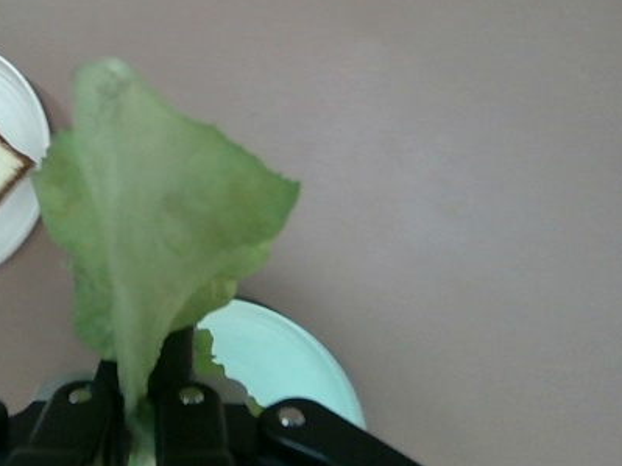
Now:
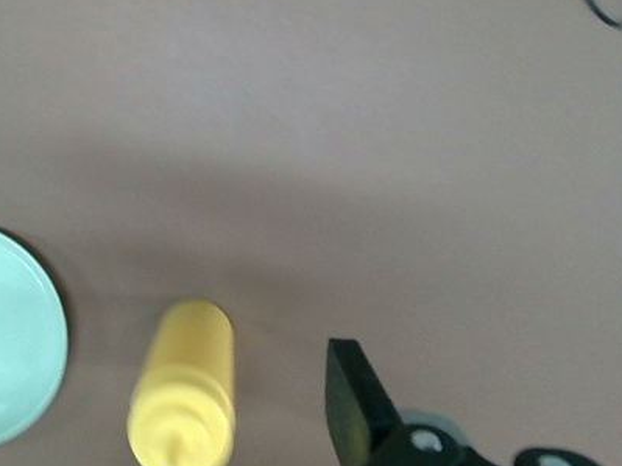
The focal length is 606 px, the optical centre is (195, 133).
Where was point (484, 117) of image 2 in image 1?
out of view
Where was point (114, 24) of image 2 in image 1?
[544, 170]
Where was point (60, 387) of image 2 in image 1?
out of view
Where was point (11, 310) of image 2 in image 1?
hidden
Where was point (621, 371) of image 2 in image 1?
out of view
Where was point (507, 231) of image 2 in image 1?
out of view
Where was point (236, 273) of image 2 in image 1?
out of view
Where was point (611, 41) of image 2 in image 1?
out of view
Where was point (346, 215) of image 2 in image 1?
out of view
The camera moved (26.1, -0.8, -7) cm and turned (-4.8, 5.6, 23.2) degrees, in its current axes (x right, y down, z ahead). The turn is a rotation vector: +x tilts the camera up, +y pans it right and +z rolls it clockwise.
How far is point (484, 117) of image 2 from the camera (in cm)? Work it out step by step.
Match in image 1: out of view, so can't triangulate
Depth by eye ≈ 49.7 cm
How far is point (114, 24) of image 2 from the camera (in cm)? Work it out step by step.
Match in image 1: (544, 170)
Lens distortion: small
Corrected for the turn = (544, 170) rotated by (4.8, -5.6, -23.2) degrees = (450, -3)
Parallax in x = 450 − 114 = 336 px
Pixels from centre = 450 − 195 = 255 px
Depth = (focal length × move right − pixels from centre × move ahead) ÷ parallax = (606 × 26.1 − 255 × (-7)) ÷ 336 = (15816.6 − (-1785)) ÷ 336 = 17601.6 ÷ 336 = 52.4 cm
